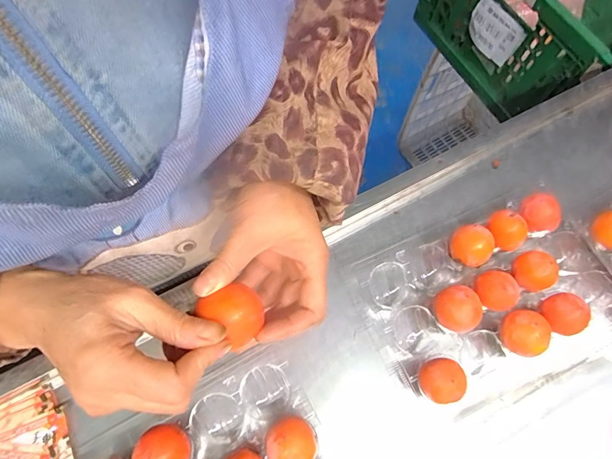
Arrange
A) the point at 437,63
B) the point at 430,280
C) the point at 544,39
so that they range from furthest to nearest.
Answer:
the point at 437,63 → the point at 544,39 → the point at 430,280

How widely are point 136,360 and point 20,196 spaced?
0.094 meters

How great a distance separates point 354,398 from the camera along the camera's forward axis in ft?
1.183

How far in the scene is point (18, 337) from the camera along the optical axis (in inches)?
9.37

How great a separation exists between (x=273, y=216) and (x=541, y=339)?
262mm

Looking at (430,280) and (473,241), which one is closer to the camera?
(473,241)

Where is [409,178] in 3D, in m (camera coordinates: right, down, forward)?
(0.112, -0.055, 0.426)

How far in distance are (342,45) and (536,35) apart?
1.801 feet

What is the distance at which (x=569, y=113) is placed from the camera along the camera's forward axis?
1.586 feet

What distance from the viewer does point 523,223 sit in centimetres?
38.1

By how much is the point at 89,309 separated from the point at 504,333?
0.328m

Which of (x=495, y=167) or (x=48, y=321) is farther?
(x=495, y=167)

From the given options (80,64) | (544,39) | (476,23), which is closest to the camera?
(80,64)

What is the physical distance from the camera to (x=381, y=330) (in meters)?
0.380

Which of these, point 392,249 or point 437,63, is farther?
point 437,63

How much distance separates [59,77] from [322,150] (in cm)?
14.1

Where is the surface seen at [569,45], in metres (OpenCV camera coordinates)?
(0.393, -0.274, 0.579)

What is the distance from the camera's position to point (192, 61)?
15.8 centimetres

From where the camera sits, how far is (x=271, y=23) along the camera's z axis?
0.641 ft

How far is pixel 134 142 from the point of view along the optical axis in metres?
0.173

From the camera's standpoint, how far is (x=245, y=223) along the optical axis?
0.250 m

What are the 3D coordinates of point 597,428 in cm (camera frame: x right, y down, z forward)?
(26.4, 18.0, 35.0)
